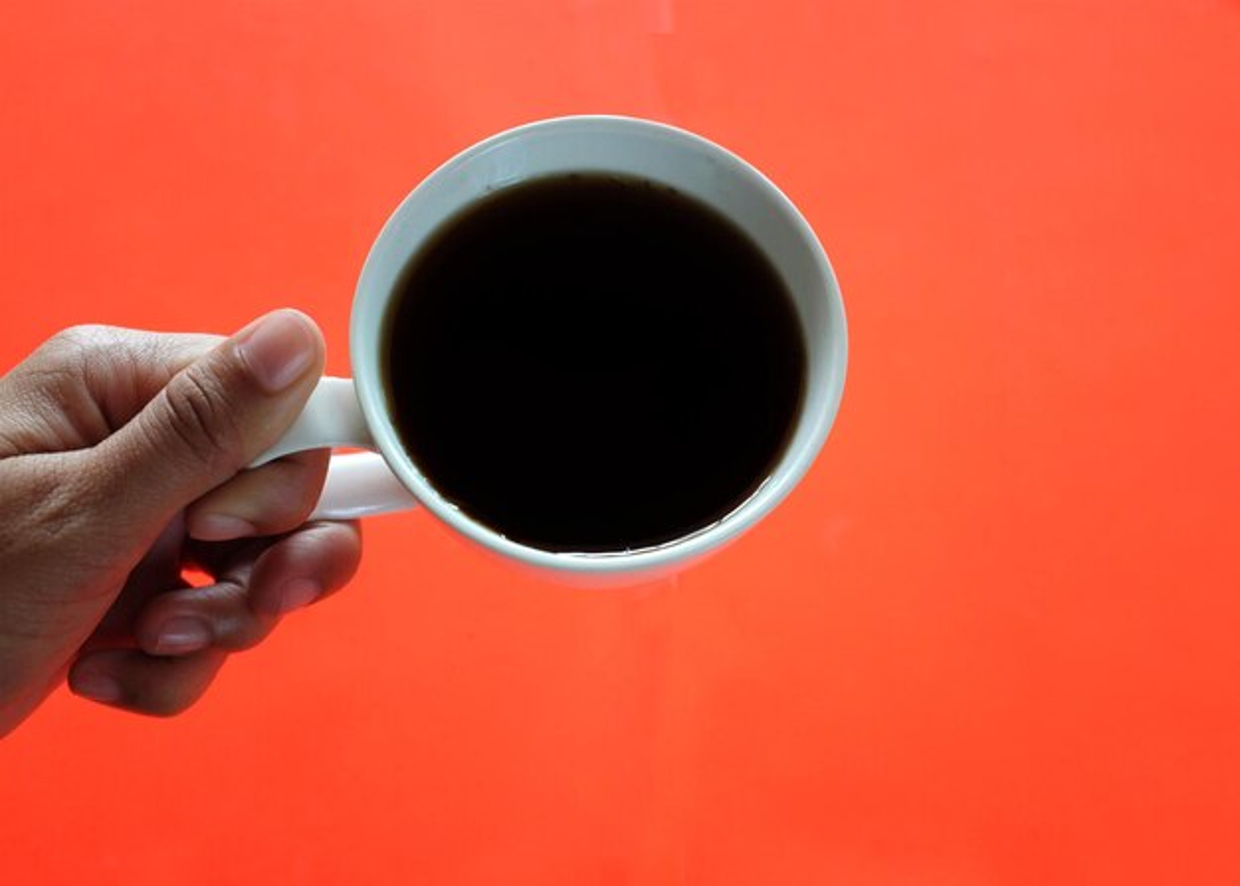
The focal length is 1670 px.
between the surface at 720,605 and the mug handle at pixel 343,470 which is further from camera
Probably the surface at 720,605.

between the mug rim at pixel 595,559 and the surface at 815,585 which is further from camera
Probably the surface at 815,585.

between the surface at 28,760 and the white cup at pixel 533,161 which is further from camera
Probably the surface at 28,760.

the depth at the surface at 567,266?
Depth: 33.5cm.

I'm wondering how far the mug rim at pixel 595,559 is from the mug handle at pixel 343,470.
Roughly 6.9cm.

